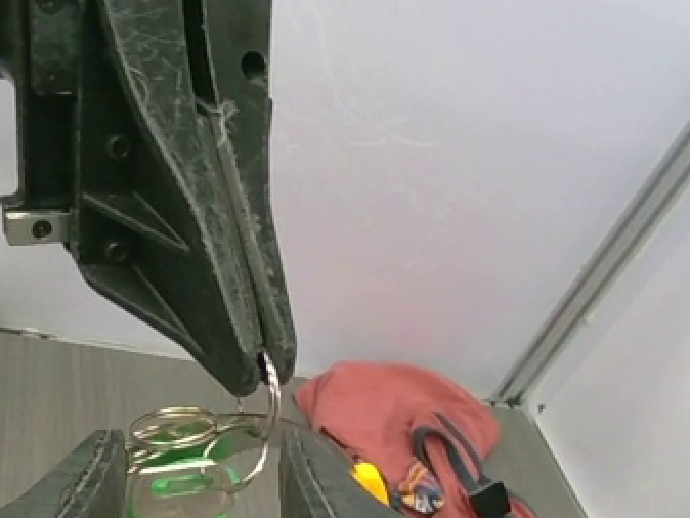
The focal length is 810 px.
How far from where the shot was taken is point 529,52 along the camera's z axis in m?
0.868

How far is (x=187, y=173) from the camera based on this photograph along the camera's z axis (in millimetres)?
189

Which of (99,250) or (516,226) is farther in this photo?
(516,226)

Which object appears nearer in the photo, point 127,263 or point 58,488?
point 58,488

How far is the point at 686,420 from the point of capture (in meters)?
0.900

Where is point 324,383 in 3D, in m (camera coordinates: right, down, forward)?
(-0.024, 0.144, 0.930)

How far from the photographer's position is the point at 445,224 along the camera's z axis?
966 mm

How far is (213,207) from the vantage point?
0.620 ft

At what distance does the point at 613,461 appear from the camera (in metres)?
0.974

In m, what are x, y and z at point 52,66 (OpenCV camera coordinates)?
(-0.075, -0.050, 0.203)

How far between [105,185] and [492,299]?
0.873 m

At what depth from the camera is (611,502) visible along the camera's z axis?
961 millimetres

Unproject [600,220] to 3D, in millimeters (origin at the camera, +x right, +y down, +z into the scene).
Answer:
(296, -42, 1017)

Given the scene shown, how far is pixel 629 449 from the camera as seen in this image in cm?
96.0

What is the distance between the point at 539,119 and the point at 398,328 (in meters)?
0.297

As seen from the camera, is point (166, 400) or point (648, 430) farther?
point (648, 430)

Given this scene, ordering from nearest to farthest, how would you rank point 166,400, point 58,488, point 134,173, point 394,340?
1. point 58,488
2. point 134,173
3. point 166,400
4. point 394,340

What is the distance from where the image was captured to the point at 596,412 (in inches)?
40.03

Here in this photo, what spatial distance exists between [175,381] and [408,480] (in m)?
0.273

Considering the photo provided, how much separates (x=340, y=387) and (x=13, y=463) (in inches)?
14.97

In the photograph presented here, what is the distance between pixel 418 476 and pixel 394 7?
0.464 m

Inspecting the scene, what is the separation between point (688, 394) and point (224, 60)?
828 mm

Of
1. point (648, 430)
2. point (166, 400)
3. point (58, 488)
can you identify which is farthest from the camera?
point (648, 430)
